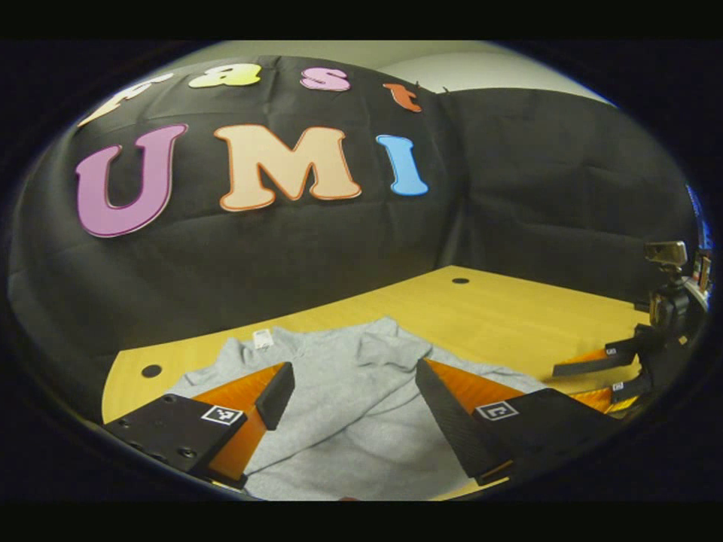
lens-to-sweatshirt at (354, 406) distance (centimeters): 29.1
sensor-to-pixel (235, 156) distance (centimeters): 52.3
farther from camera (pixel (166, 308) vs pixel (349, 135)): pixel (349, 135)
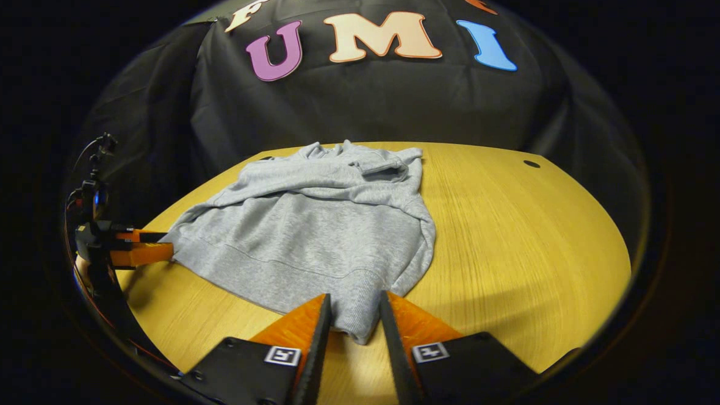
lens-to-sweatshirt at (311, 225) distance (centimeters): 25.5
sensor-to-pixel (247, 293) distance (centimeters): 15.6
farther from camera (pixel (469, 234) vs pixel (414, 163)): pixel (414, 163)
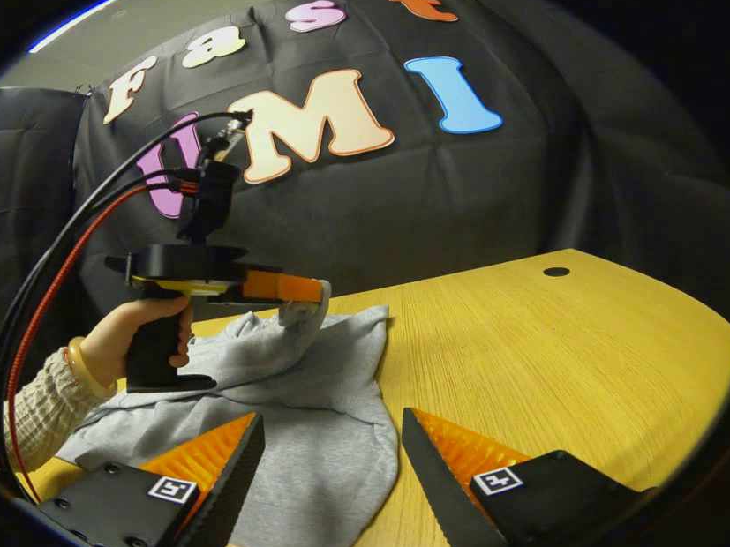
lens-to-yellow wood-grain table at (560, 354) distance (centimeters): 25.4
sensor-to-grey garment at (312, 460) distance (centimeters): 19.0
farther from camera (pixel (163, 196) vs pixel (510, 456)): pixel (163, 196)
